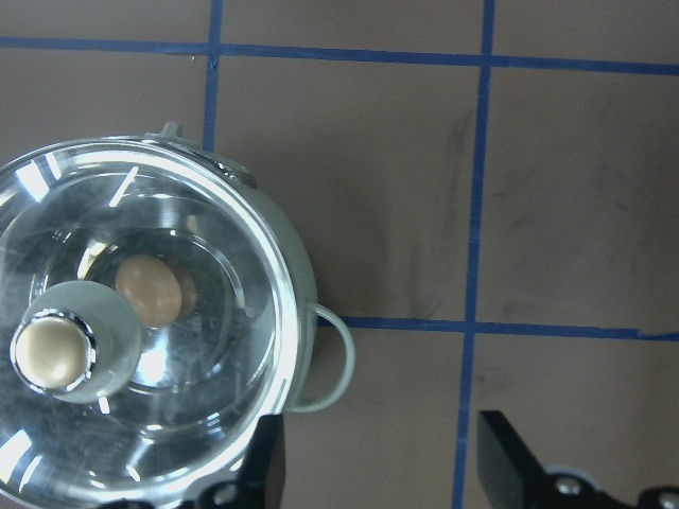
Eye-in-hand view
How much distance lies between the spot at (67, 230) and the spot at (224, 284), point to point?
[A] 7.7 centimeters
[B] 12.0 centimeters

B

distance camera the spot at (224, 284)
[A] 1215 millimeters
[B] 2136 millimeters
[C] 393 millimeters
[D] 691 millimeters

C

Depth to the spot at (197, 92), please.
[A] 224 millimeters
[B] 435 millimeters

B

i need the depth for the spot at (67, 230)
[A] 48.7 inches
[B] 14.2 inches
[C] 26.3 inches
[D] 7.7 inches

B

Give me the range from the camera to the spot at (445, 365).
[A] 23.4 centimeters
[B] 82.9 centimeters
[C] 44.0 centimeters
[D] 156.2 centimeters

C

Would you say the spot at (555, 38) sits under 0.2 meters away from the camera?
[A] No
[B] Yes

A

